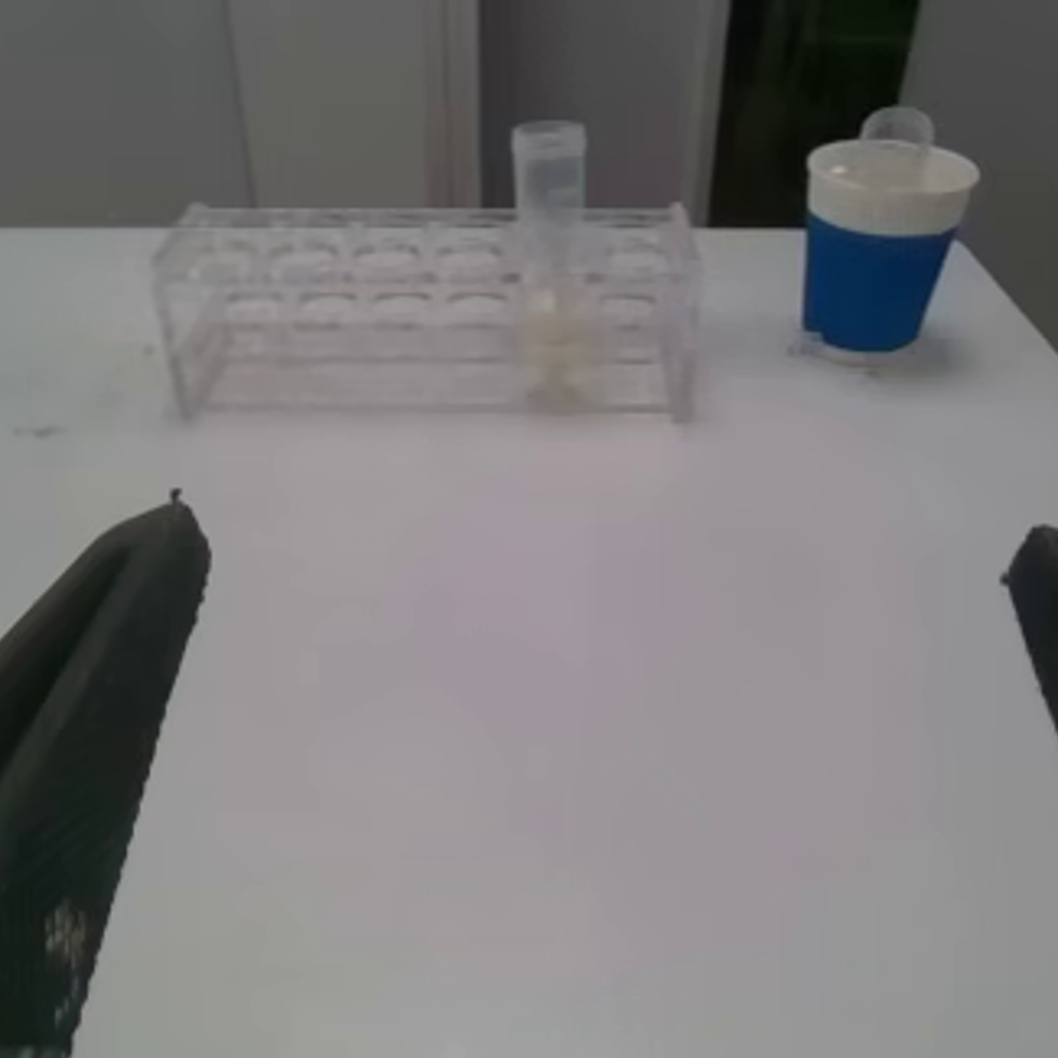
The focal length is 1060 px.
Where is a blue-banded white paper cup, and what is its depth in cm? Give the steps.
Pixel: (893, 190)
Edges: (888, 351), (894, 143)
Size in the image = sqrt((894 - 888)^2 + (351 - 143)^2) = 208 px
Actual size: about 9.6 cm
Depth = focal length * actual size / size in the image = 1060 * 9.6 / 208 = 48.9 cm
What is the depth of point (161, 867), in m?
0.300
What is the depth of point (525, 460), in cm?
46.1
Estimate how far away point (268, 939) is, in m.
0.282
